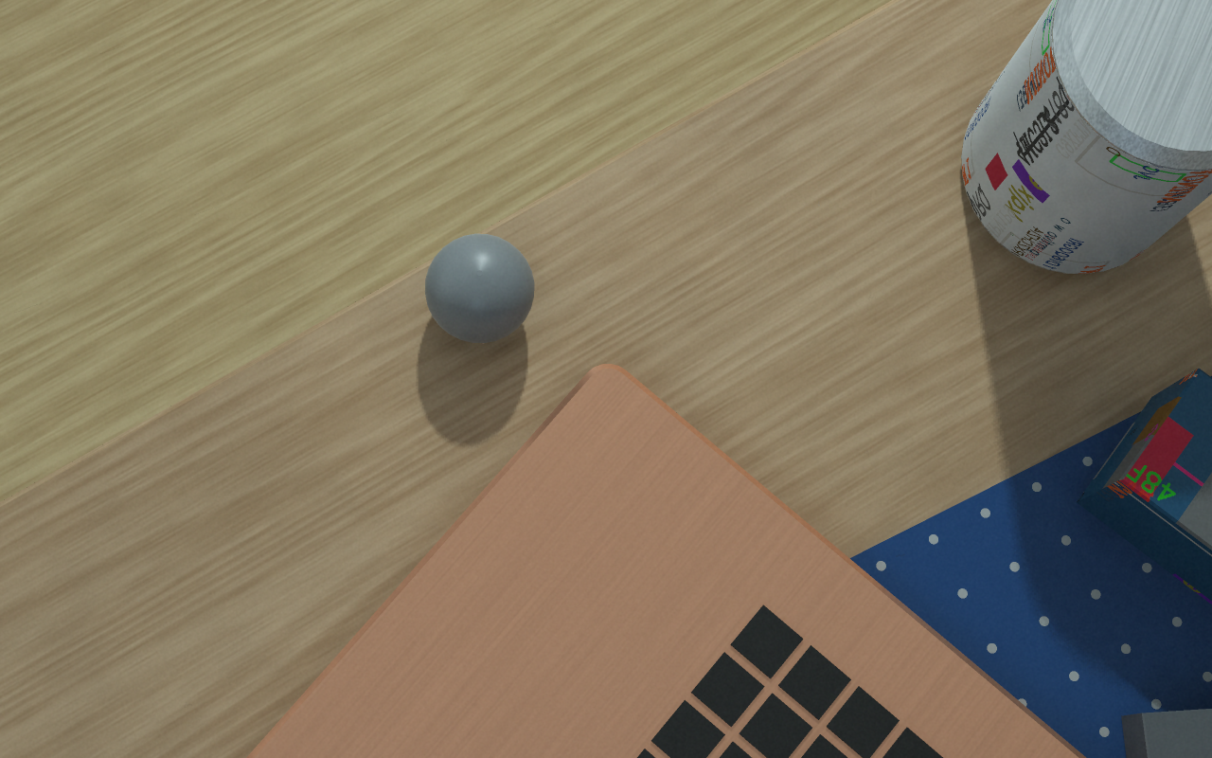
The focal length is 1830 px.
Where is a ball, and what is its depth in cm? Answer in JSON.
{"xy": [479, 288], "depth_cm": 56.0}
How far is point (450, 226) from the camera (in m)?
1.401
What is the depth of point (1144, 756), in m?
0.557
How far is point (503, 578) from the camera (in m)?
0.561
